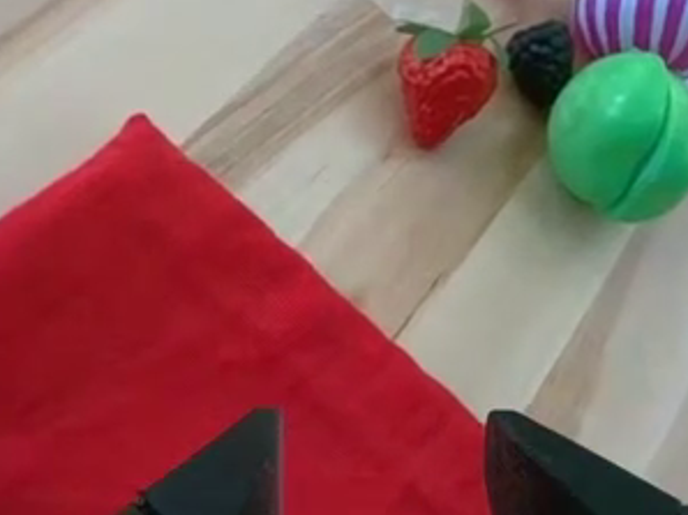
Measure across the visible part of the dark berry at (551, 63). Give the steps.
True size ≈ 2.4 cm
Endpoints: (510, 77), (574, 56)
Size in the image = √((574 − 510)² + (77 − 56)²) = 67 px
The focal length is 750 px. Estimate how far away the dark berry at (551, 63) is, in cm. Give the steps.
Depth = focal length × true size / size in the image = 750 × 2.4 / 67 = 26.9 cm
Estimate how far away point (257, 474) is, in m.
0.083
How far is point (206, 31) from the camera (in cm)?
24.3
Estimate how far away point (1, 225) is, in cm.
18.4
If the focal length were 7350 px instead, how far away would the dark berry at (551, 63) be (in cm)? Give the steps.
Depth = focal length × true size / size in the image = 7350 × 2.4 / 67 = 263.3 cm
